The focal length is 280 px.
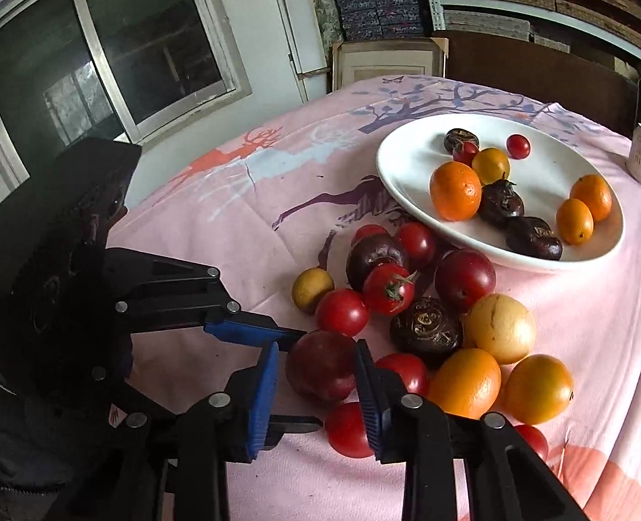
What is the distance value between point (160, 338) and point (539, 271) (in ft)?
0.90

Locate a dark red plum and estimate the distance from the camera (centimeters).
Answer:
[319, 368], 12.5 centimeters

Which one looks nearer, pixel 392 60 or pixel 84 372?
pixel 84 372

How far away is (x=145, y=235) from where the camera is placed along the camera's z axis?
0.977 ft

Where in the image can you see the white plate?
(557, 171)

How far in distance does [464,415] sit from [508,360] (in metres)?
0.04

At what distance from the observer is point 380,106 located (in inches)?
17.85

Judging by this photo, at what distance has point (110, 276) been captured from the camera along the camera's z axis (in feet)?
0.38

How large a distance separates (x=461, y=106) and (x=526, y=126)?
197mm

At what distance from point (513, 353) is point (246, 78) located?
1.48 metres

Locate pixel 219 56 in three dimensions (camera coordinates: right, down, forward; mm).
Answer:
(-489, -1016, 1055)

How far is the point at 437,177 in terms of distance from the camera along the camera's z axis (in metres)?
0.19

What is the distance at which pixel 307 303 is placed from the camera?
0.17 m

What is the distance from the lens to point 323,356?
12.7cm

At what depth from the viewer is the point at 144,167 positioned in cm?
99.9

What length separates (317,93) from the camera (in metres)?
1.43

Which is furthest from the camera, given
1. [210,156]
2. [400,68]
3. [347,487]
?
[400,68]

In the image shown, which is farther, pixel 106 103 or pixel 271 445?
pixel 106 103

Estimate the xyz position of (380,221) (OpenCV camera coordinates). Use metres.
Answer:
(0.051, -0.034, 0.238)
